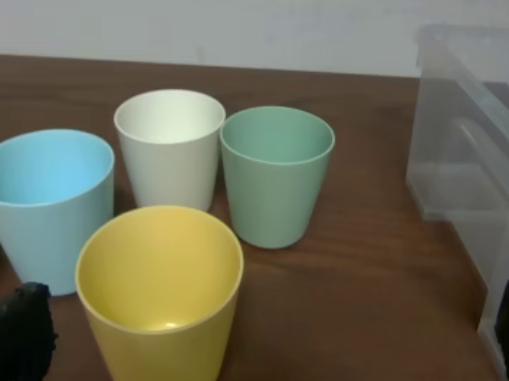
Which side of the image centre has room free of the blue cup @ (43, 173), left or right?
1: right
2: left
1
A lid slides in horizontally and hides the teal cup @ (278, 138) only after hiding the blue cup @ (43, 173). From which side of the image does it enter: left or right?
1: left
2: right
1
If you cut the picture in two and binned the half without the yellow cup @ (158, 272), which half, left or right, did you bin?
1: left
2: right
2
A point one quarter of the way from the yellow cup @ (158, 272) toward the teal cup @ (278, 138) lies on which side of the yellow cup @ (158, 272), right or left?
1: right
2: left
1
